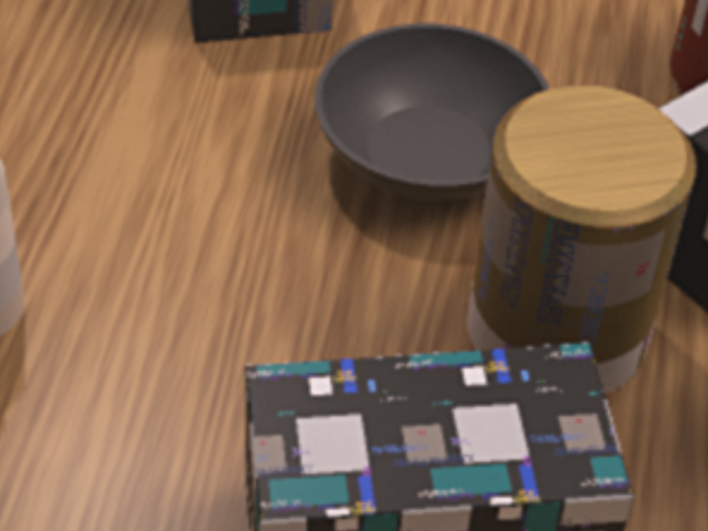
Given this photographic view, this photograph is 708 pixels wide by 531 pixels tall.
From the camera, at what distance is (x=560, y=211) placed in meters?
0.583

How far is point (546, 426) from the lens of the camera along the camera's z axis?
55.9cm

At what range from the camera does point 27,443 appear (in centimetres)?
63.6

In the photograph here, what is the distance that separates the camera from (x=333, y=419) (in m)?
0.556

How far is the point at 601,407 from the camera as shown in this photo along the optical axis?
56.5cm
